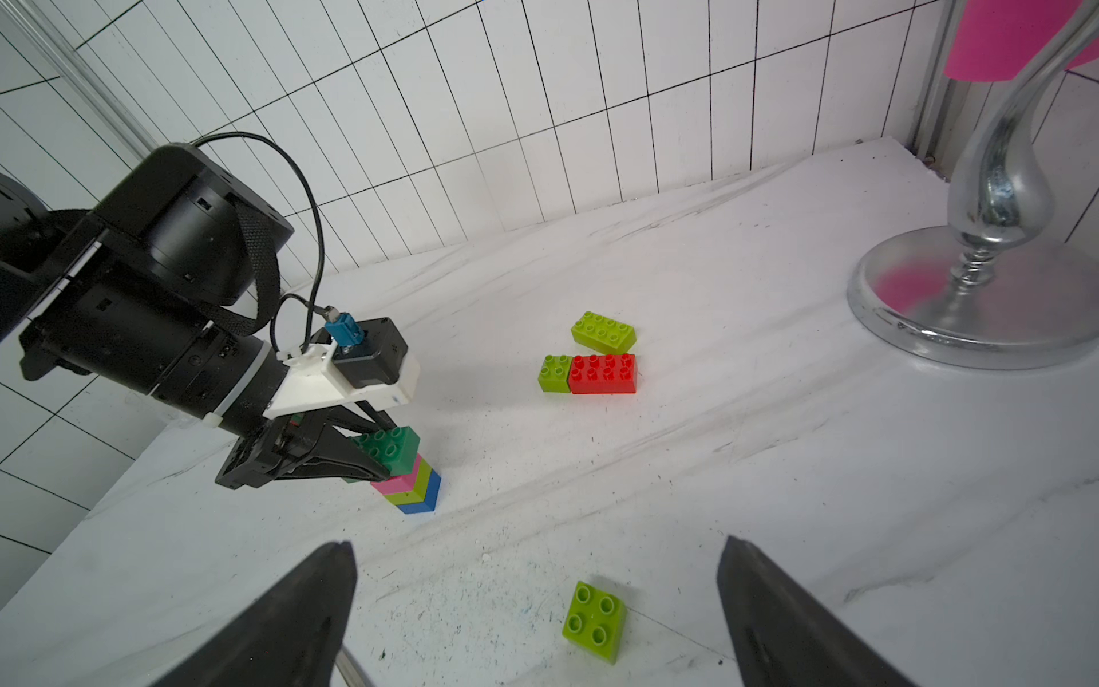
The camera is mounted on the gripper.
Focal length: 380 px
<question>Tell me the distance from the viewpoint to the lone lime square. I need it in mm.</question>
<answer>roughly 245 millimetres</answer>
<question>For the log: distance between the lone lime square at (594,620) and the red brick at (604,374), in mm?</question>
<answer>roughly 188 millimetres</answer>
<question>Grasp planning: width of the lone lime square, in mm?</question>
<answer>roughly 35 millimetres</answer>
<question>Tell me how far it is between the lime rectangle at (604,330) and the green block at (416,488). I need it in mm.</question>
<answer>roughly 235 millimetres</answer>
